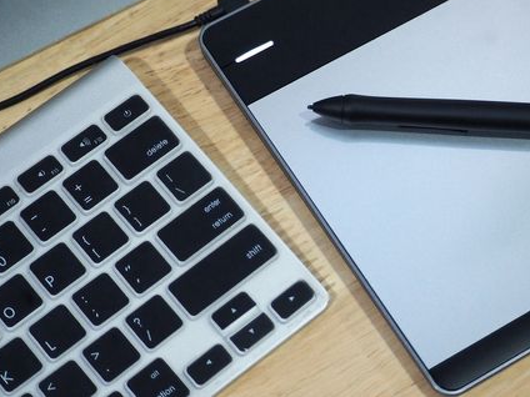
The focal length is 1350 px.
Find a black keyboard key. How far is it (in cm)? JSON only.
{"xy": [223, 270], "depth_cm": 48.2}
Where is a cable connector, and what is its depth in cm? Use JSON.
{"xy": [223, 6], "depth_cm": 52.7}
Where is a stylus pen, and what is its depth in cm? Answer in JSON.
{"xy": [511, 117], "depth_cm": 49.3}
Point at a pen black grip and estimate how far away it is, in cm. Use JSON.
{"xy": [443, 115], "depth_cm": 49.5}
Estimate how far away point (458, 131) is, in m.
0.499
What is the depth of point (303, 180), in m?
0.497
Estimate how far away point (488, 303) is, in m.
0.477
